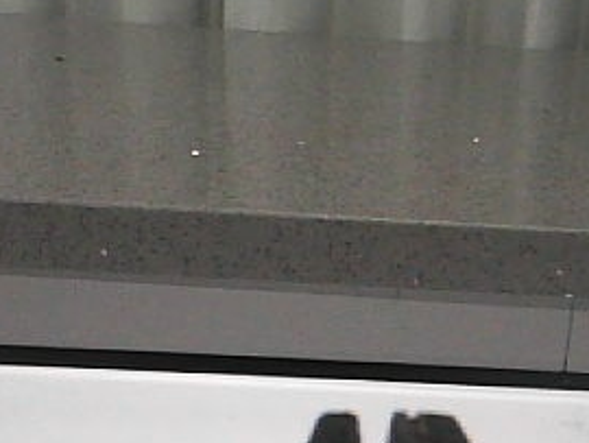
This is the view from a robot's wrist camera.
The range offset of the spot at pixel (x=153, y=3) beyond the spot at pixel (x=531, y=348) is 23.4 inches.
The range offset of the spot at pixel (x=395, y=7) beyond the spot at pixel (x=169, y=393) is 23.0 inches.
The spot at pixel (x=25, y=380) has a depth from the camera of 23.2 inches.
